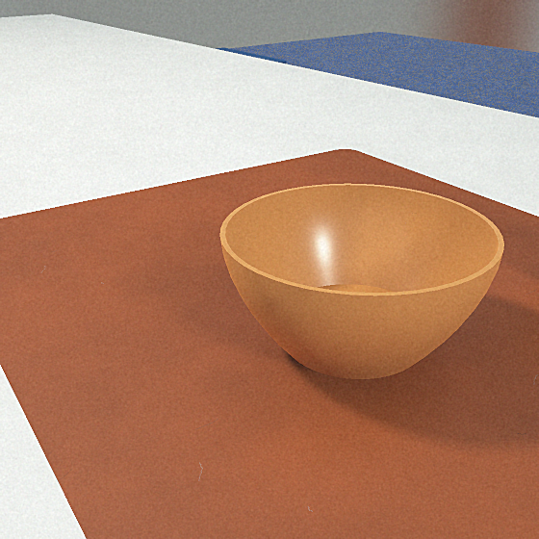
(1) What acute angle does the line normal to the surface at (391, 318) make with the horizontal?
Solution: 15°
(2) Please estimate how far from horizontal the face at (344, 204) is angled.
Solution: 77°
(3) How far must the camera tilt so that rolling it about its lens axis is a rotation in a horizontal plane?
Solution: 64°
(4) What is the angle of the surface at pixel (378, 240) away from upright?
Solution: 26°
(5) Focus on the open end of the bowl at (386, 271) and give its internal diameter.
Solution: 10.8 centimeters
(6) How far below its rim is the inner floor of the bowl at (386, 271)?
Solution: 4.4 centimeters
